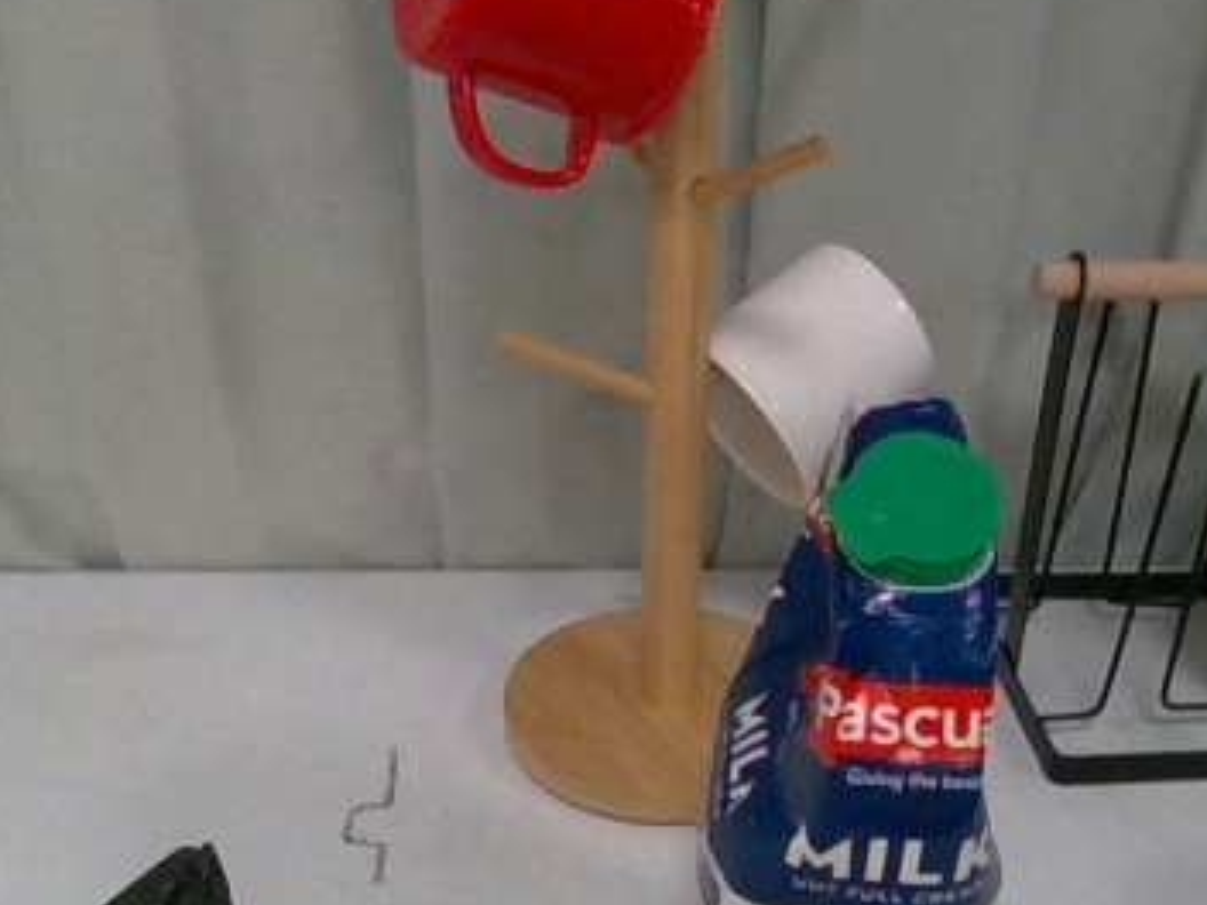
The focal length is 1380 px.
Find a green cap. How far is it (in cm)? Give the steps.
Pixel: (910, 502)
Edge pixels: (831, 509), (999, 509)
Span in the image = 999 - 831 = 168 px
Physical span: about 3.2 cm
Distance from the camera = focal length * physical span / span in the image = 1380 * 3.2 / 168 = 26.3 cm
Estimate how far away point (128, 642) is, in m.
0.572
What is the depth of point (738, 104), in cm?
48.9
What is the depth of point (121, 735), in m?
0.520
